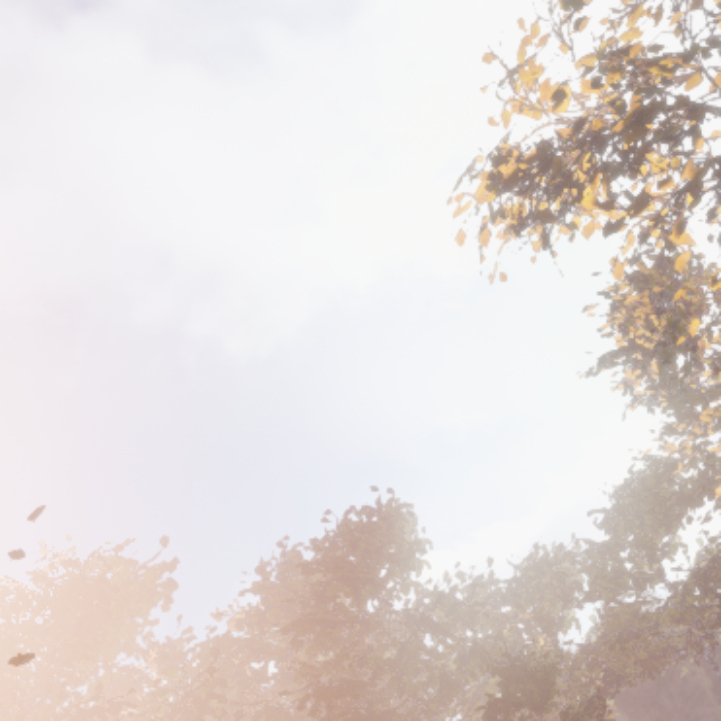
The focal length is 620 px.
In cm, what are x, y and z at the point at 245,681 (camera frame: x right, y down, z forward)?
(-1185, 3530, 7370)

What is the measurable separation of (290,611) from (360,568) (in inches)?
826

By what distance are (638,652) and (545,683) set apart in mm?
18466

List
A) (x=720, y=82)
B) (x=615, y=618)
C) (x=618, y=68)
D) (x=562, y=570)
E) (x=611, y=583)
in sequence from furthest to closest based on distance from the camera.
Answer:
1. (x=562, y=570)
2. (x=611, y=583)
3. (x=615, y=618)
4. (x=720, y=82)
5. (x=618, y=68)

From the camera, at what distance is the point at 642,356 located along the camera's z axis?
50524 millimetres

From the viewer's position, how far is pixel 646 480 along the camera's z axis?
47.8 metres

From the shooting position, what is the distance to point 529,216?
26448 millimetres

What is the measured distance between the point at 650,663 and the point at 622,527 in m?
9.92

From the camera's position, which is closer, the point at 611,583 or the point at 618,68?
the point at 618,68

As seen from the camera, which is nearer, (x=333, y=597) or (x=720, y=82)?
(x=720, y=82)

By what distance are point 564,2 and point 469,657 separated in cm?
4071

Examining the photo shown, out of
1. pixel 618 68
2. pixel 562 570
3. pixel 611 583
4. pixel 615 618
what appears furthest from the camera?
pixel 562 570

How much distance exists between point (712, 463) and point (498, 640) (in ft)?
66.1

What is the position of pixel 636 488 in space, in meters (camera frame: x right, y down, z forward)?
(22.65, 10.34, 48.45)

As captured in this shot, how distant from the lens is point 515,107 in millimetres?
25575

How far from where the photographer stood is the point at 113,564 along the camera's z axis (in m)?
61.2

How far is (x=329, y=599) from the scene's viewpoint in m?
50.1

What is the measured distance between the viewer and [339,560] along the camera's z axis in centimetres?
4959

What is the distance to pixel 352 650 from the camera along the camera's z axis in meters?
51.7

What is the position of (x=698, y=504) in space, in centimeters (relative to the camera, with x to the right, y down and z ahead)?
(2595, 1091, 4489)

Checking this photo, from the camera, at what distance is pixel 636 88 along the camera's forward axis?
23.0 m

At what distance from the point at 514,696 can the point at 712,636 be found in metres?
19.5

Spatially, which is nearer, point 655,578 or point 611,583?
point 655,578
